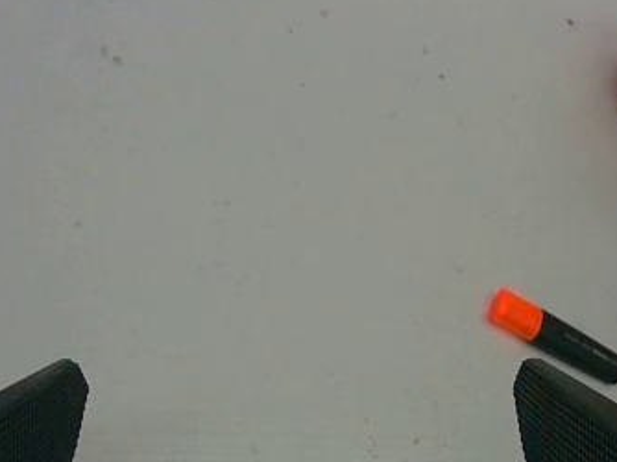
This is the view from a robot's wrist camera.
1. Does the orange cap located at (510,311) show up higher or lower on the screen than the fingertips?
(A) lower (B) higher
(B)
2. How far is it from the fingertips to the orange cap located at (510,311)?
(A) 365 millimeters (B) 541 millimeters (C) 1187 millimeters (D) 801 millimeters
(A)
